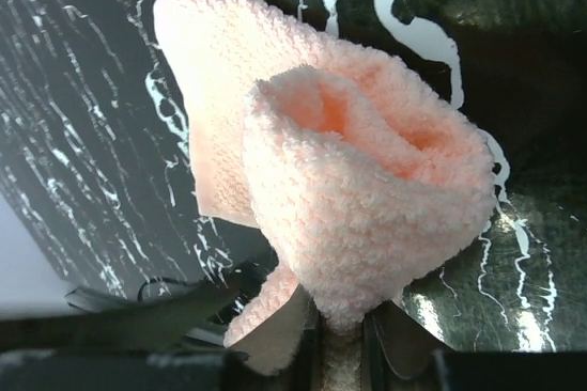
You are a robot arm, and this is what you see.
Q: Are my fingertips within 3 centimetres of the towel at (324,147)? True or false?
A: false
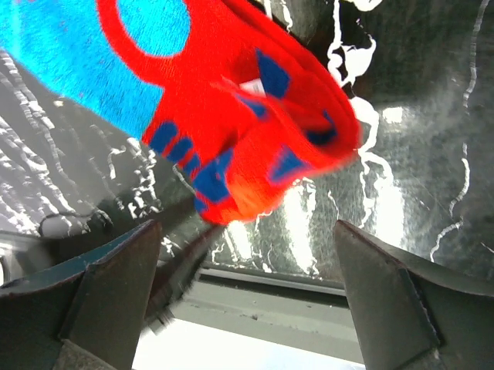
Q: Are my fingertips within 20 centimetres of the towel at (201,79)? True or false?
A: true
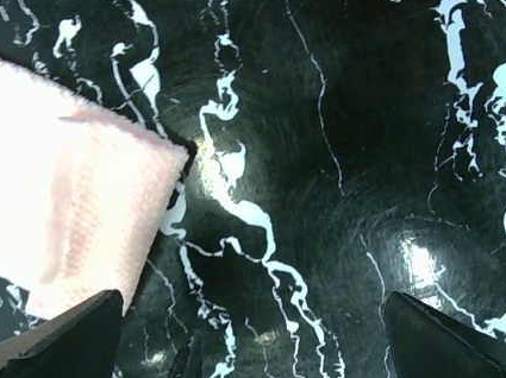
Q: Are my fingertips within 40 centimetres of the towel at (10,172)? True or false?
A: true
